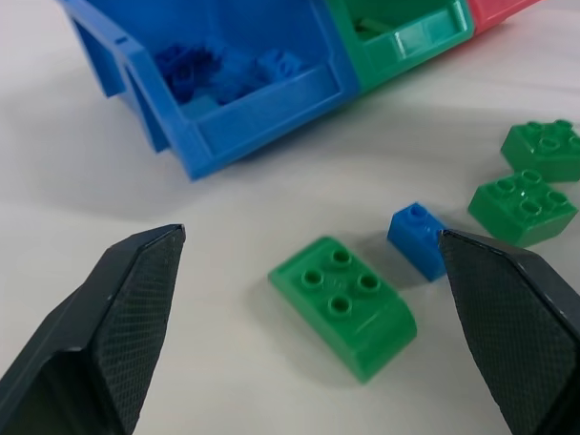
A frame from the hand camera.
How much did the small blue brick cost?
The photo can't tell me that.
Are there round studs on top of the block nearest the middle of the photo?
Yes, there are.
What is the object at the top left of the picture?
It is a blue plastic bin with some blue items inside.
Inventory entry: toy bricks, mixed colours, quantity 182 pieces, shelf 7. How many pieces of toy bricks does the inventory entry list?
The entry lists 182 pieces.
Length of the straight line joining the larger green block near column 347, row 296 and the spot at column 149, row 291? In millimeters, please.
93 millimeters
